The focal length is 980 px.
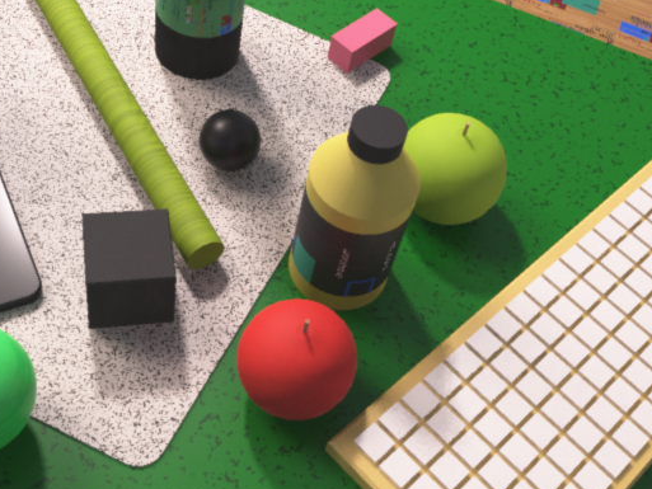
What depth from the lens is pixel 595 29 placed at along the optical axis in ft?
5.99

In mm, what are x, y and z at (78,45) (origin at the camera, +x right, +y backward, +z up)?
(-164, -654, 133)

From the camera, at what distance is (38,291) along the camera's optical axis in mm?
562

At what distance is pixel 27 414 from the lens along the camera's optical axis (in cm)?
49.1

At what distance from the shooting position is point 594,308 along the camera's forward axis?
609 millimetres

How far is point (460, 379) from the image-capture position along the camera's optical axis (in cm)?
56.5

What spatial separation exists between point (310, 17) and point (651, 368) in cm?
35.7

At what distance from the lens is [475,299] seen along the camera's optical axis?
0.62 meters

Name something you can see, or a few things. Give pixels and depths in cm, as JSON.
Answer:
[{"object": "hammer", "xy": [87, 53], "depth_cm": 64.9}, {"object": "block", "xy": [361, 41], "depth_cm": 70.3}]

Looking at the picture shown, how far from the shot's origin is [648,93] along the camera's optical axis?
75.3cm

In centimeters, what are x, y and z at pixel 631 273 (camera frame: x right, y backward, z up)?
(19.6, -62.9, -1.9)

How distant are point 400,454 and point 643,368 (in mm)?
163

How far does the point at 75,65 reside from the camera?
65.4 cm
